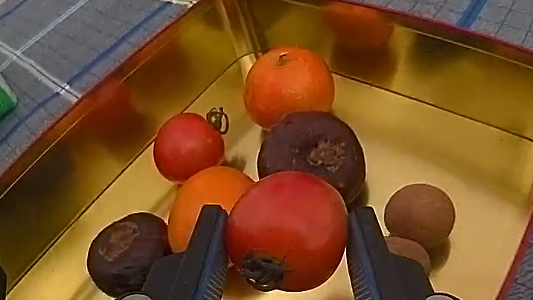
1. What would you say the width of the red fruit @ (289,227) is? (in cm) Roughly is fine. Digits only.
3
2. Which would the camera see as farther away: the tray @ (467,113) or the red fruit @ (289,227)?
tray
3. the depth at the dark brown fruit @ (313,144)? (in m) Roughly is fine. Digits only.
0.17
